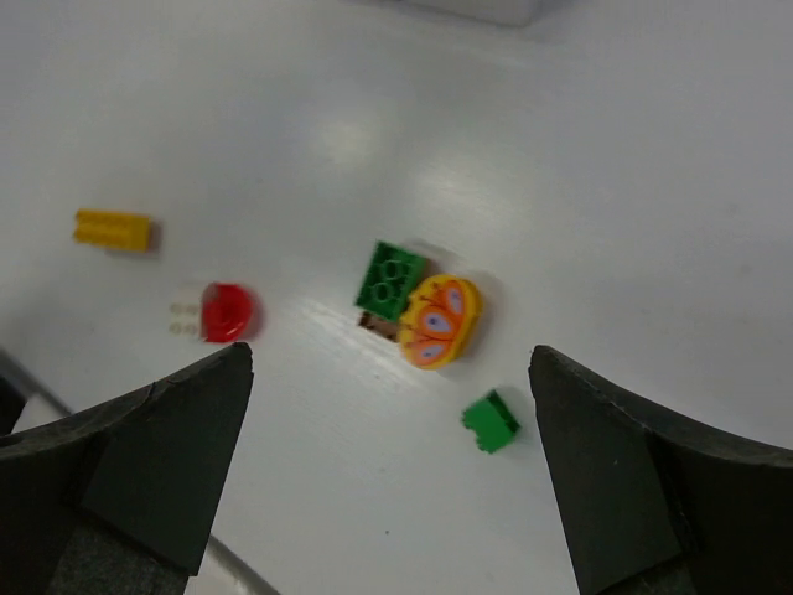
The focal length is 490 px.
Query: In the wrist camera image, does the green studded plate at (394,279) need to be moved right or left to be at the yellow brick at (113,228)?
Result: left
Query: Which is it in the photo: is the green studded plate at (394,279) up or down from the small green brick at (492,420)?
Result: up
Query: quick one: does the yellow brick at (113,228) move right or left to get to the small green brick at (492,420)?
Result: right
Query: Image-space vertical direction needed to move the small green brick at (492,420) onto the yellow brick at (113,228): up or down?
Result: up
Query: Would the fingertips end up beyond the yellow brick at (113,228) if the gripper moved forward exactly 100 millimetres?
Result: nope
